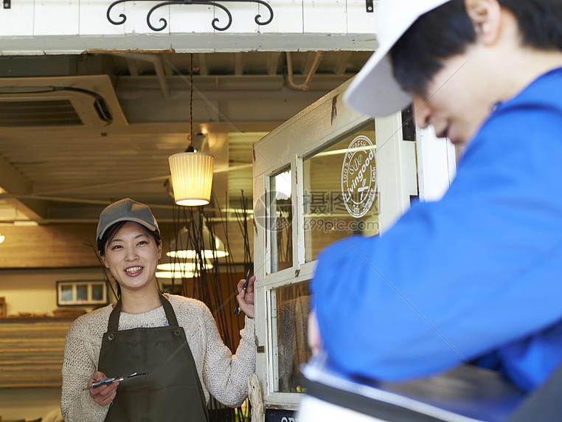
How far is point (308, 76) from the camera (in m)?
4.12
